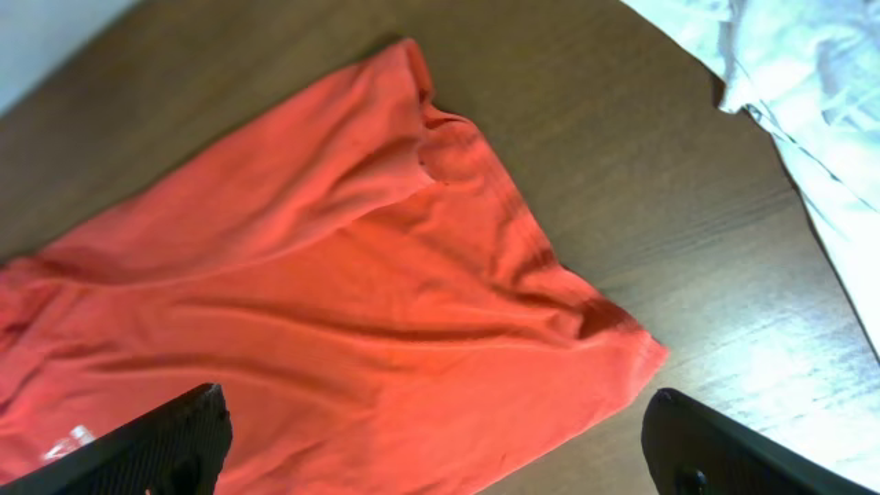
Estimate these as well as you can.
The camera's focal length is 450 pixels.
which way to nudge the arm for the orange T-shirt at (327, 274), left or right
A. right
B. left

B.

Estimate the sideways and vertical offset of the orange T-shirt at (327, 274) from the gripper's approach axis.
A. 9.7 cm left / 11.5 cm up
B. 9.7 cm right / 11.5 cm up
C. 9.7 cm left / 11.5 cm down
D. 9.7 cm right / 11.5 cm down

C.

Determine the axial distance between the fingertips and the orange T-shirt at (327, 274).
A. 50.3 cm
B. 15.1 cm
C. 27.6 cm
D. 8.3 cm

C.

